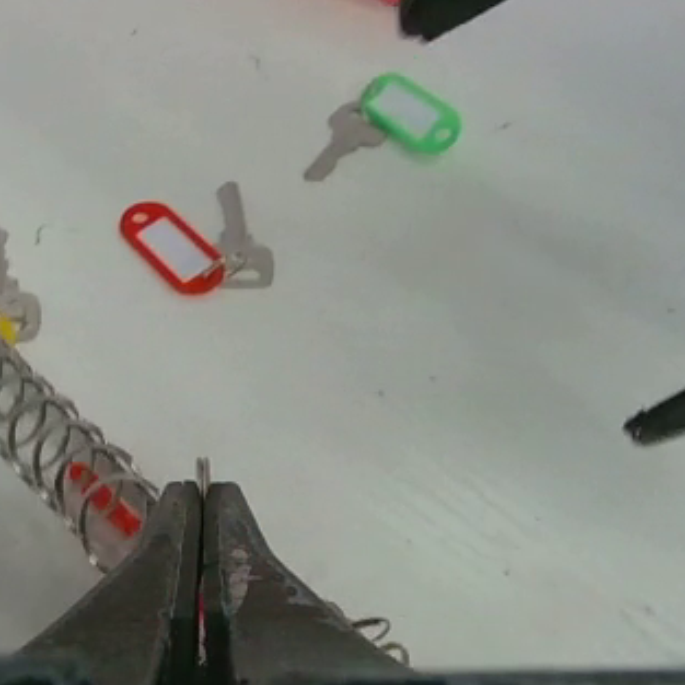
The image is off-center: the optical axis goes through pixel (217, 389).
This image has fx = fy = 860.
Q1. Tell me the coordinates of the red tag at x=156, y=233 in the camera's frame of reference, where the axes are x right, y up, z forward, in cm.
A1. [-2.3, 5.8, 31.9]

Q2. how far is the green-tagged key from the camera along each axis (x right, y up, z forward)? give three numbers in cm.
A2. [8.7, 11.1, 35.4]

